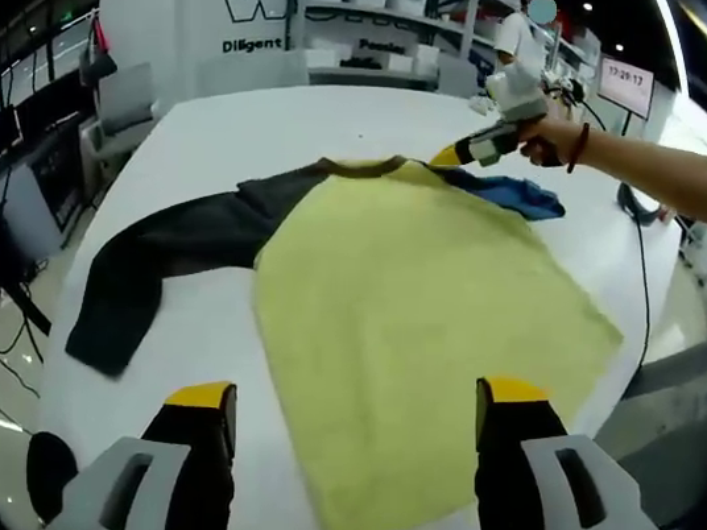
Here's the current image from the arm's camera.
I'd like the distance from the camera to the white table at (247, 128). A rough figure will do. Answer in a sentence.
Measured from the camera, the white table at (247, 128) is 0.52 metres away.
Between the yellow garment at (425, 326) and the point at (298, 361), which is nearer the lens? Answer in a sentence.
Checking the point at (298, 361) against the yellow garment at (425, 326), the one with less depth is the point at (298, 361).
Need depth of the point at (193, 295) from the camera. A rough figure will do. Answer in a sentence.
Measured from the camera, the point at (193, 295) is 0.22 metres away.
